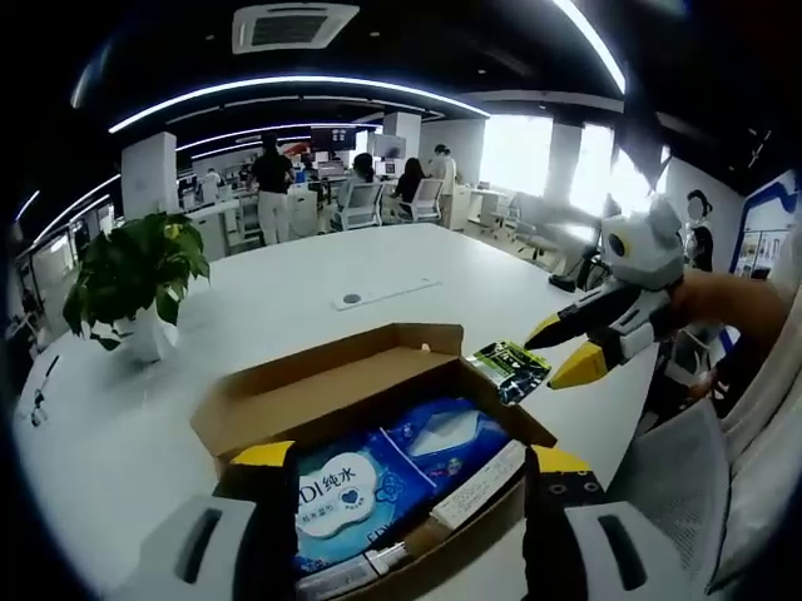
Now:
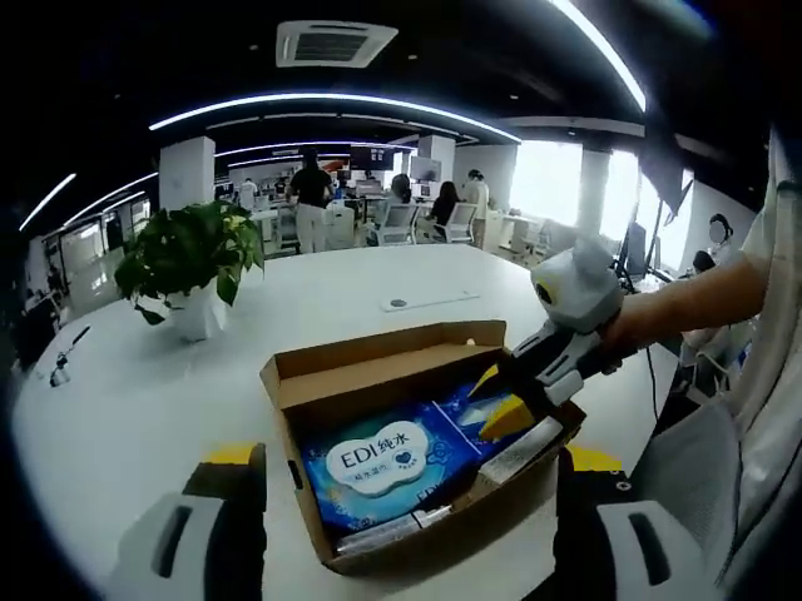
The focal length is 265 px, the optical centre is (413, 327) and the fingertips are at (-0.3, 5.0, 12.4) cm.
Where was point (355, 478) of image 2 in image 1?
[303, 520]
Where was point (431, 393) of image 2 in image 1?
[379, 419]
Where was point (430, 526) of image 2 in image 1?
[387, 572]
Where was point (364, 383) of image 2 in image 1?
[306, 416]
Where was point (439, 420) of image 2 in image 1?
[388, 450]
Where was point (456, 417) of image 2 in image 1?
[407, 446]
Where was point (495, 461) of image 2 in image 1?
[450, 501]
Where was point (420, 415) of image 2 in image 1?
[367, 444]
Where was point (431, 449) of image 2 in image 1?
[380, 485]
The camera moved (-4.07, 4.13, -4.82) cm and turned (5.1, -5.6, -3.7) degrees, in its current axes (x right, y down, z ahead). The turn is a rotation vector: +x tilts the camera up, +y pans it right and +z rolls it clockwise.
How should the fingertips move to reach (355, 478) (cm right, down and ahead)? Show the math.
In image 1: (303, 520)
Lens distortion: too large to triangulate
Depth by eye ≈ 22.3 cm
Right of the camera ≈ -5.7 cm
Down from the camera ≈ 14.8 cm
Offset = (right, down, depth) - fingertips = (-5.7, 14.8, 22.3) - (-0.3, 5.0, 12.4) = (-5.4, 9.8, 9.9) cm
Is that point where the fingertips would close? no
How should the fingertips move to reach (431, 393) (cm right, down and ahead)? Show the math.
In image 1: (379, 419)
Lens distortion: small
Without the rotation = (379, 419) rotated by (-5.1, 5.6, 3.7) degrees = (398, 444)
Disparity in y = 444 - 393 = 51 px
Pixels from centre = 444 - 327 = 117 px
Depth = (focal length × move down - pixels from centre × move ahead) / disparity = (265 × 4.13 - 117 × (-4.82)) / 51 = (1094.45 - (-563.94)) / 51 = 1658.39 / 51 = 32.5 cm
Right of the camera ≈ 2.3 cm
Down from the camera ≈ 8.4 cm
Offset = (right, down, depth) - fingertips = (2.3, 8.4, 32.5) - (-0.3, 5.0, 12.4) = (2.6, 3.4, 20.1) cm
Is that point where the fingertips would close? no
